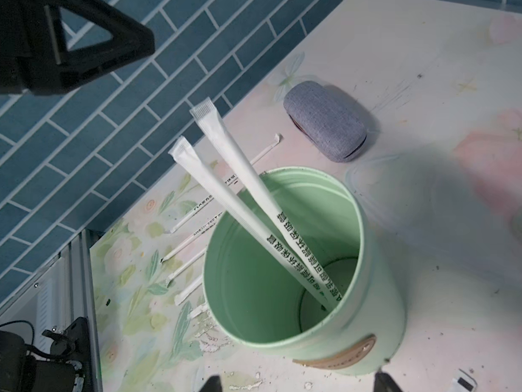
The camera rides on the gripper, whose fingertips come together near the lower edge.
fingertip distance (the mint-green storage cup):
0.09 meters
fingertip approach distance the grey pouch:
0.32 meters
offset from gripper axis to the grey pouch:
right 0.04 meters, up 0.03 meters
